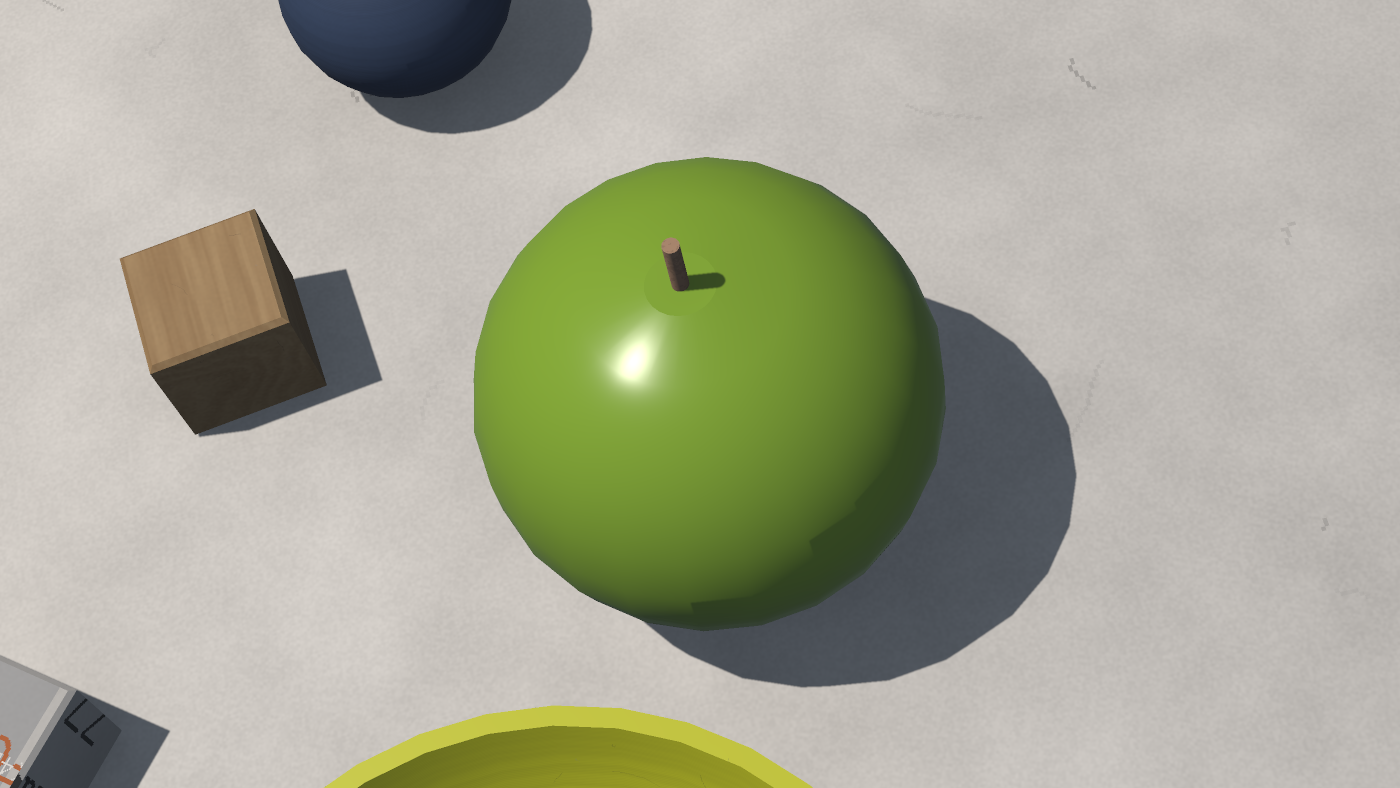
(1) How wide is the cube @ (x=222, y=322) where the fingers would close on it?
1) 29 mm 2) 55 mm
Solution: 1
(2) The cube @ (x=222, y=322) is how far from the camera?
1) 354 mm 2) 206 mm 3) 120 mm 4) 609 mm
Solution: 1
